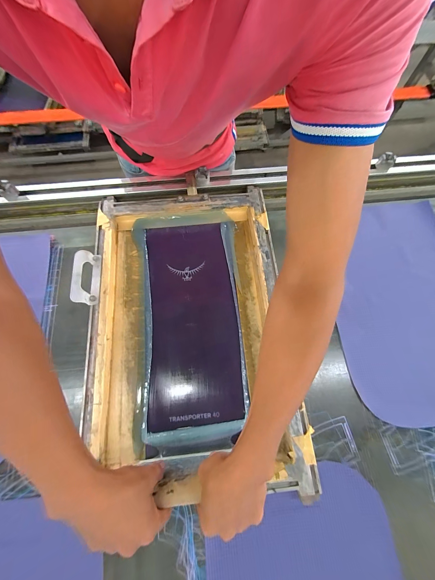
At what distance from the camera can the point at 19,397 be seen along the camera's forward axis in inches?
8.16

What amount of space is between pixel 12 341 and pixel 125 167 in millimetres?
554

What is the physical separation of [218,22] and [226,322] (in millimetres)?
428

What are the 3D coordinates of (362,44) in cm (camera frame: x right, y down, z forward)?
(9.8, -16.5, 14.9)

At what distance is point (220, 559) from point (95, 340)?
0.43 m

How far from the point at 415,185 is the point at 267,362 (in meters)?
0.71

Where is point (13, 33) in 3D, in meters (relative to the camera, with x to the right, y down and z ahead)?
(-0.154, -0.194, 0.168)

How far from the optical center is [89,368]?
0.43 m

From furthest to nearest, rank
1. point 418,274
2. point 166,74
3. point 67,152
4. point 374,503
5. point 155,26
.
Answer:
point 67,152
point 418,274
point 374,503
point 166,74
point 155,26

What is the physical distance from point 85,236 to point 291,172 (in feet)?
1.72

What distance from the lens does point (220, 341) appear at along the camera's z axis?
483mm

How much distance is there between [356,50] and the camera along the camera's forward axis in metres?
0.15

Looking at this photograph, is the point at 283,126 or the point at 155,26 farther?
the point at 283,126

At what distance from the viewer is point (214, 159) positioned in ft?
1.78

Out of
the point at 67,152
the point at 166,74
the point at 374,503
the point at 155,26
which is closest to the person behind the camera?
the point at 155,26

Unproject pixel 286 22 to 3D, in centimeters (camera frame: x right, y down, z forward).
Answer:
(4.8, -18.3, 15.2)

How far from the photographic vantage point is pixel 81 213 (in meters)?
0.58

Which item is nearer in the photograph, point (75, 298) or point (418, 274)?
point (75, 298)

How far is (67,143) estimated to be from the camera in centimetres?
139.1

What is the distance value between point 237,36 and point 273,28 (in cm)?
2.7

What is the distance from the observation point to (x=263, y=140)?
138.4 cm

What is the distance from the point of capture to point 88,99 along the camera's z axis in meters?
0.22

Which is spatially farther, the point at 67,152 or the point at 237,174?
the point at 67,152
